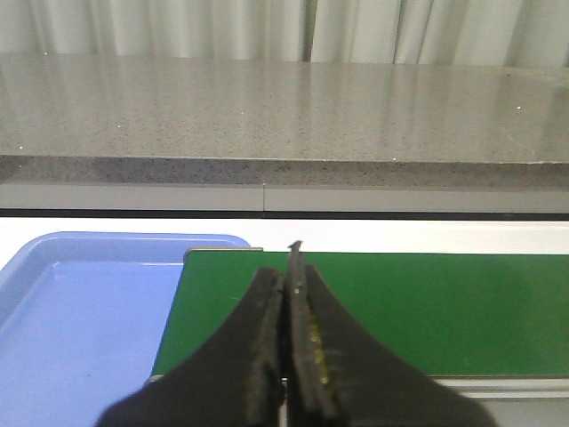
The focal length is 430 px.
Can you tell how far the blue tray at pixel (81, 311) is from the camera in cm? If it isn't there, say can't see it.
45.2
What's the depth of the spot at (146, 340) in this frame in cm?
42.1
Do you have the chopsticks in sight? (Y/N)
N
How far are the spot at (183, 168) and the spot at (86, 128) from each other in cm?
19.0
